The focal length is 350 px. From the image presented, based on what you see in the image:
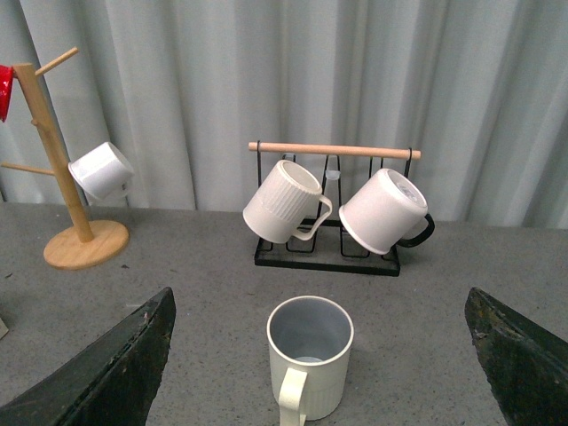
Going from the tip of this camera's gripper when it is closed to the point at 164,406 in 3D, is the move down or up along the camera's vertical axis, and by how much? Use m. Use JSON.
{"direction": "down", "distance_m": 0.172}

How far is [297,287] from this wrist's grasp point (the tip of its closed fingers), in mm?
423

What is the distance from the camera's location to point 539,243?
2.019ft

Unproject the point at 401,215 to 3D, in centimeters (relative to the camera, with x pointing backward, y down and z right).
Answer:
(-44.9, -0.3, 14.9)

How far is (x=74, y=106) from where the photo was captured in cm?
59.2

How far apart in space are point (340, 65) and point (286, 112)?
12.2 centimetres

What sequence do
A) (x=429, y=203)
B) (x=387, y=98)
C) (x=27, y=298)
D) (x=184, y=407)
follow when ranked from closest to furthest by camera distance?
(x=184, y=407) → (x=27, y=298) → (x=387, y=98) → (x=429, y=203)

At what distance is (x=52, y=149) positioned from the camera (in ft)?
1.633

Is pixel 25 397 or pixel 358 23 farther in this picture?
pixel 358 23

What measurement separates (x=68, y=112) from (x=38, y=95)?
141 millimetres

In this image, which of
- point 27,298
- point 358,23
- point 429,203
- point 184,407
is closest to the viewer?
point 184,407

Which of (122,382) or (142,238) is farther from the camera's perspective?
(142,238)

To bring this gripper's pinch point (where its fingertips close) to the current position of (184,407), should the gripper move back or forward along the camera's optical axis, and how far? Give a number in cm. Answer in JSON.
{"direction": "forward", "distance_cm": 25.9}

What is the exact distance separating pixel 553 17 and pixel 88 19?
27.84 inches

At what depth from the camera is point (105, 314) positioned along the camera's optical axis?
46.8 cm

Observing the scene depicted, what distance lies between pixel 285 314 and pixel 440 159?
17.61 inches

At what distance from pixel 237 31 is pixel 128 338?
547 millimetres

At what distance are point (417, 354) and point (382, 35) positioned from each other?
0.467 m

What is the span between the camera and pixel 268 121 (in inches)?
24.03

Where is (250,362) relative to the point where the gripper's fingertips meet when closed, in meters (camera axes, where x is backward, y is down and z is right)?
(-0.306, 0.145, -0.047)

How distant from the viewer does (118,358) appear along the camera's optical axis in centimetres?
7.0

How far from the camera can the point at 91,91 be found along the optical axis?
1.951ft

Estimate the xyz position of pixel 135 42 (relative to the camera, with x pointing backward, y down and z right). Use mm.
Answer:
(-530, -265, -226)

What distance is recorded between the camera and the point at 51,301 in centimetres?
48.9

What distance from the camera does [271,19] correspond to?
532mm

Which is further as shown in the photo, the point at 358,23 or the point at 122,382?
the point at 358,23

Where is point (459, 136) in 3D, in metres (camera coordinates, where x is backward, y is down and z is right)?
(-0.606, -0.140, 0.301)
